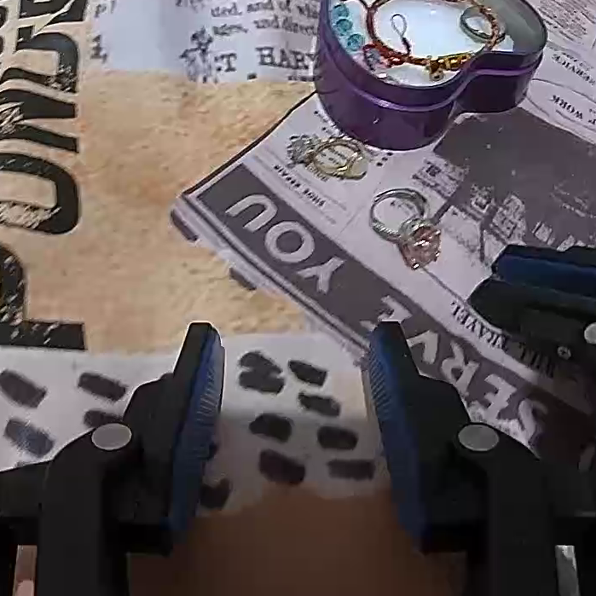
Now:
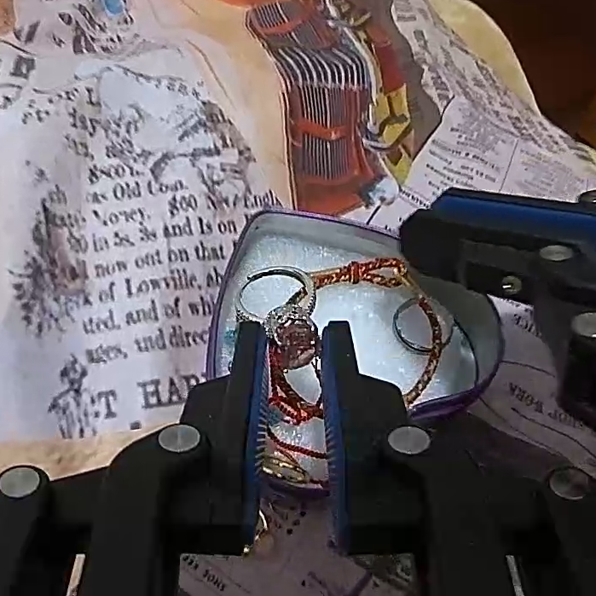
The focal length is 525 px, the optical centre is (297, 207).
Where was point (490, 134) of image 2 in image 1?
out of view
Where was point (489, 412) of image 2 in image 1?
[539, 109]
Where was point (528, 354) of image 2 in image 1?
[567, 80]
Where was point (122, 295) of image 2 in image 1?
out of view
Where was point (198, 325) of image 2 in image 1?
[304, 21]
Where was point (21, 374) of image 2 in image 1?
[163, 24]
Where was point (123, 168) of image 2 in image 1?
out of view
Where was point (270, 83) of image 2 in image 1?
out of view
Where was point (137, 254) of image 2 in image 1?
out of view
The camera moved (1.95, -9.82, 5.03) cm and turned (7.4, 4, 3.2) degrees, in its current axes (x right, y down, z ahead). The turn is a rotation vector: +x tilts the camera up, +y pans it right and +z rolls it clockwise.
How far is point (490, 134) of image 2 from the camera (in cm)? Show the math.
In image 1: out of view, so can't triangulate
Estimated depth ≈ 28.0 cm
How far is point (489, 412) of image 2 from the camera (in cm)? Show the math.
In image 1: (539, 109)
Lens distortion: too large to triangulate
Estimated depth ≈ 17.7 cm
